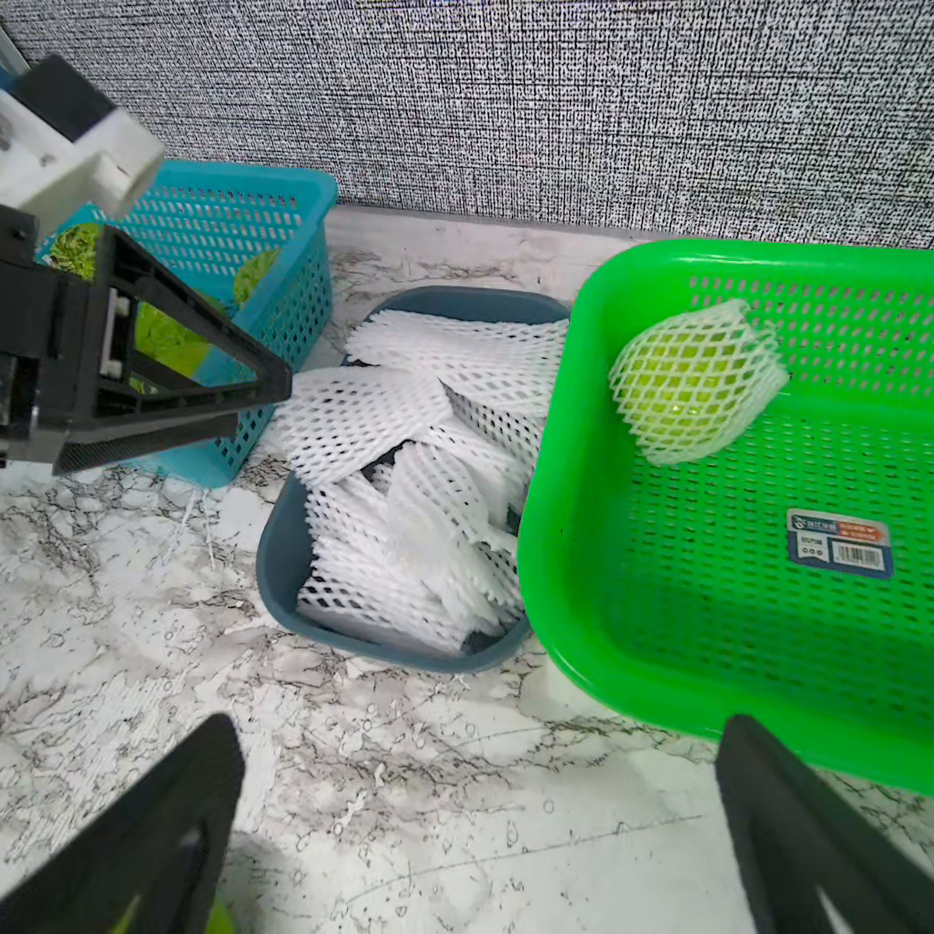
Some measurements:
How much does the wrist need to advance for the fingertips to be even with the dark blue tray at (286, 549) in centimeters? Answer in JSON.

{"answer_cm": 18.7}

Find the left/right offset of the dark blue tray relative to the tips of the gripper. Answer in centimeters. Answer in JSON. Use signs: + is right.

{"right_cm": -12.1}

